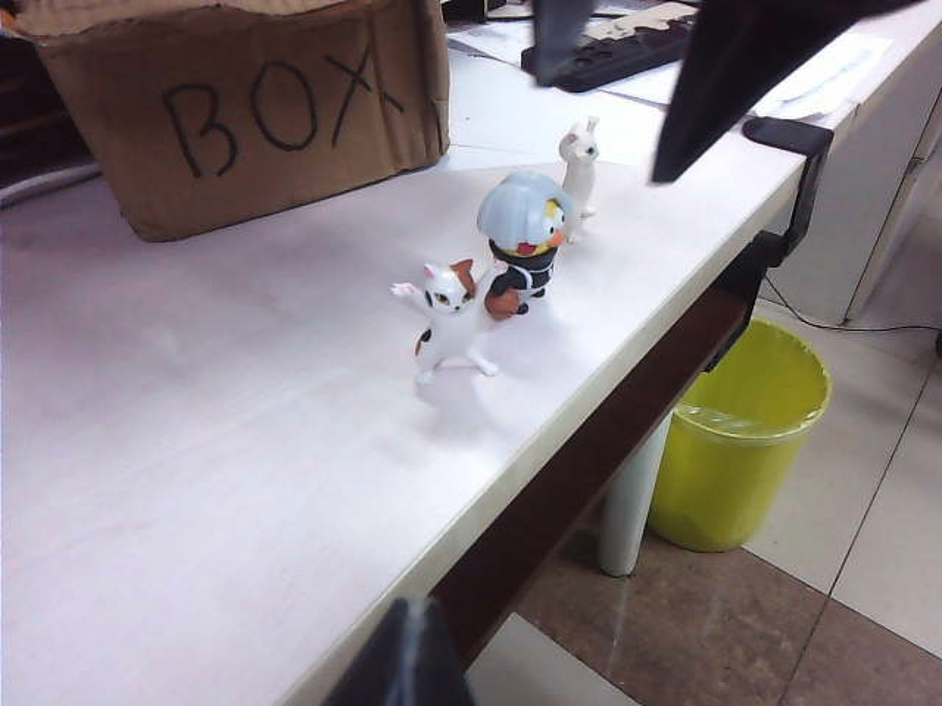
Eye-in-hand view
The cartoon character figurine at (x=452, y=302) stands 5.2 cm high.
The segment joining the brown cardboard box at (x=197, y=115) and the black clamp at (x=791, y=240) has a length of 38.1 cm.
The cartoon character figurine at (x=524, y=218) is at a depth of 26.8 cm.
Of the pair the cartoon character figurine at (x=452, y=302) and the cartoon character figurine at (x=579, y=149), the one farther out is the cartoon character figurine at (x=579, y=149).
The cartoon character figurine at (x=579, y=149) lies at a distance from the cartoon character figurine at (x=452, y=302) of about 12.9 cm.
